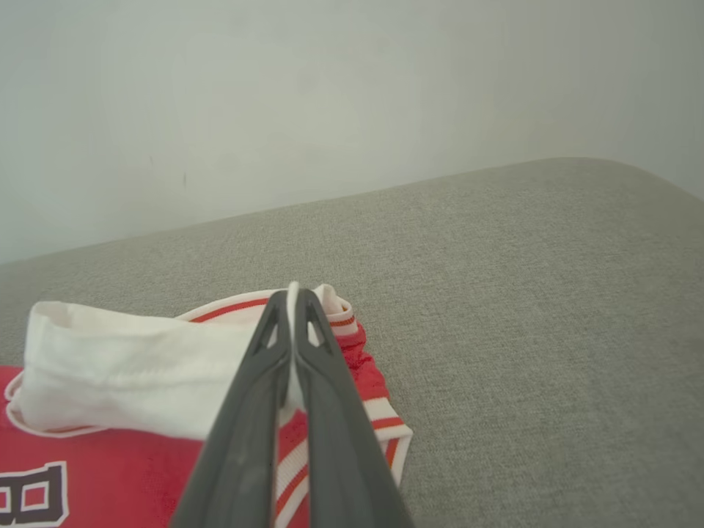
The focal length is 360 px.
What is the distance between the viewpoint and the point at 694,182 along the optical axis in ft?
1.821

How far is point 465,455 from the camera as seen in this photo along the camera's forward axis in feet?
0.462

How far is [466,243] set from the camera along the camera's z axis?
0.853 feet

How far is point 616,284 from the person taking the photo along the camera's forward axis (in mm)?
214

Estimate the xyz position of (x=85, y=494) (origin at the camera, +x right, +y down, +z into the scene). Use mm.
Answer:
(-113, 98, 130)

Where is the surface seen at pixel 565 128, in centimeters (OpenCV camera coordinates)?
(27.0, -17.2, 50.0)

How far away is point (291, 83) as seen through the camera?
1.428 feet

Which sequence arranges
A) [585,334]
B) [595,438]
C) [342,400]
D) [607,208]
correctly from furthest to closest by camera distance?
[607,208] → [585,334] → [595,438] → [342,400]

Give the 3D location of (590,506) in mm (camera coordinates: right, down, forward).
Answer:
(83, 84, 125)

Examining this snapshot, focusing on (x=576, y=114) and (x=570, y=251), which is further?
(x=576, y=114)

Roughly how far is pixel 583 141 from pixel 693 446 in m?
0.468

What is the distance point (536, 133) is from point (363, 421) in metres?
0.530

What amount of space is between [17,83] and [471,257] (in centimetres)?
54.9

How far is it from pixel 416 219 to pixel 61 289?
0.308 m

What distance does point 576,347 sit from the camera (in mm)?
179

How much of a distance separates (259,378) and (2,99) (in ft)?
1.889

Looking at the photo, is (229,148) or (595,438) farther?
(229,148)

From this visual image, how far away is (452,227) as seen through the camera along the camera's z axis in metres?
0.280

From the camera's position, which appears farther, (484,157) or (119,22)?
(484,157)

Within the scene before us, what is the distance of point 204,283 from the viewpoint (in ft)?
0.836

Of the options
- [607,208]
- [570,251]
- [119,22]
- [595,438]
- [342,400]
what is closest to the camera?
[342,400]

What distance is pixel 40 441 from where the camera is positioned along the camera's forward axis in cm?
15.2

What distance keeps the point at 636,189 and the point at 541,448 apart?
26.6cm
